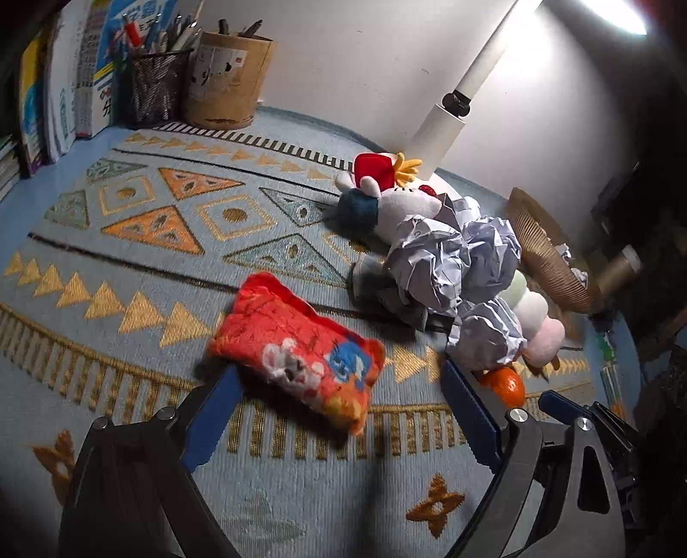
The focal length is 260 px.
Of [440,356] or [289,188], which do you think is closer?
[440,356]

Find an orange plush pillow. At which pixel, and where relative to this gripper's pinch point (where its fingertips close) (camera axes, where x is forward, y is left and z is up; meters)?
(296, 342), offset (-0.018, 0.019, 0.011)

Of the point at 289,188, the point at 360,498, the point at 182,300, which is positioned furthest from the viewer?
the point at 289,188

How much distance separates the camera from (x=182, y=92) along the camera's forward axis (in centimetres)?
21.1

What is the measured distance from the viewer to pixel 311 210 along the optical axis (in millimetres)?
200

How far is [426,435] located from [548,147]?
0.51m

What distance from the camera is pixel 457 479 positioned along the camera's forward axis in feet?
0.37

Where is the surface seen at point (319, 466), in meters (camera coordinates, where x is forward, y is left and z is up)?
(0.100, 0.010, -0.081)

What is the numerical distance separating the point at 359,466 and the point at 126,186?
0.24 m

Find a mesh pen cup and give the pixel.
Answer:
(154, 85)

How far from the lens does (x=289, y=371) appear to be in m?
0.10

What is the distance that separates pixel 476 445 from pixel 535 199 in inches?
21.66

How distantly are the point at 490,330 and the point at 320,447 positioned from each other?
11.6 cm

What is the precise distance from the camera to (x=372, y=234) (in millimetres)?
206

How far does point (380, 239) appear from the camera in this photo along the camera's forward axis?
0.671 ft

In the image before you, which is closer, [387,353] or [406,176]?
[387,353]

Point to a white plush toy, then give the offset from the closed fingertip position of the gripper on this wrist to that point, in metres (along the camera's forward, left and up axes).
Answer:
[404, 201], offset (0.052, -0.047, 0.098)

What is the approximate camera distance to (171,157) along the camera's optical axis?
18.0 cm

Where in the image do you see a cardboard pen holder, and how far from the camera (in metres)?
[227,81], 0.190 metres

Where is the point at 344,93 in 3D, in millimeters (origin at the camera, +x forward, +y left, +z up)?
(283, -5, 258)

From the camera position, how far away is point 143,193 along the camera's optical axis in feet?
0.48
